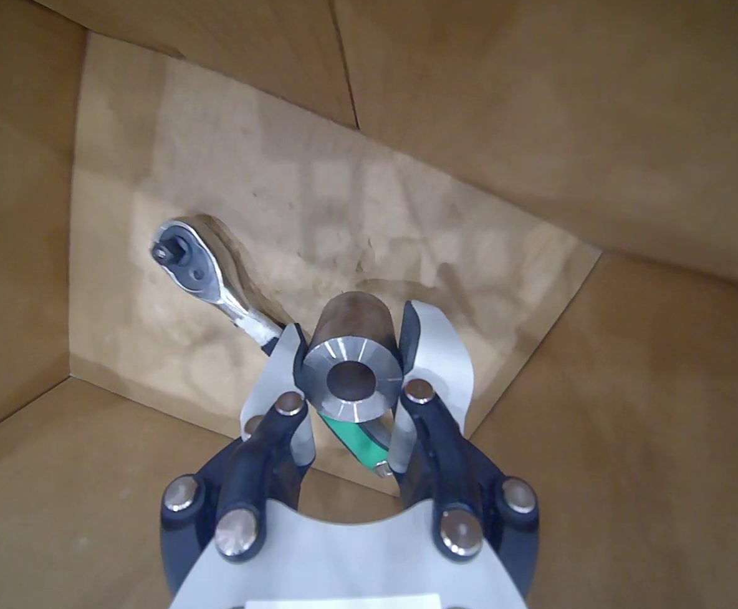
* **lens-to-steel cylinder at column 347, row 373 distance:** 4.1 inches.
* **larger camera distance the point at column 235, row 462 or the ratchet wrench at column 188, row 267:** The ratchet wrench at column 188, row 267.
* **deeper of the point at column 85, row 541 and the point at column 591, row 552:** The point at column 85, row 541.
